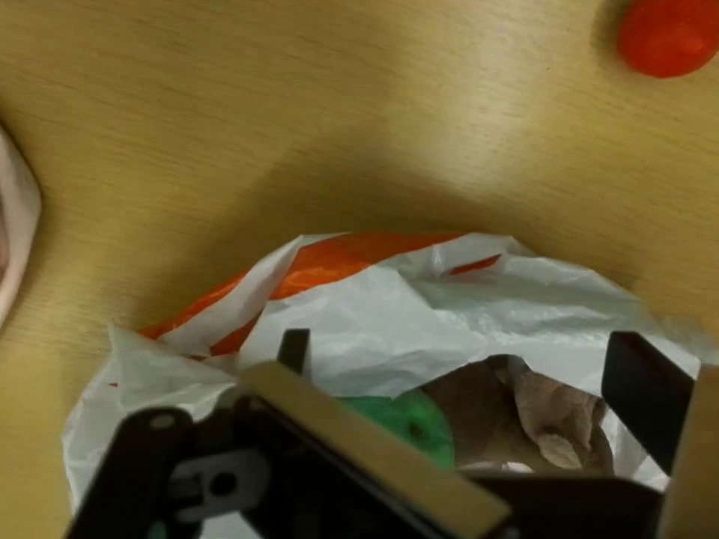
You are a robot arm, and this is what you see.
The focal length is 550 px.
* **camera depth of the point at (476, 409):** 0.318 m
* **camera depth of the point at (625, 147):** 0.312 m
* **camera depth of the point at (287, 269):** 0.267 m
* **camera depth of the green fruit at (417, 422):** 0.278 m
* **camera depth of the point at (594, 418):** 0.311 m
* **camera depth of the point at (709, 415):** 0.102 m
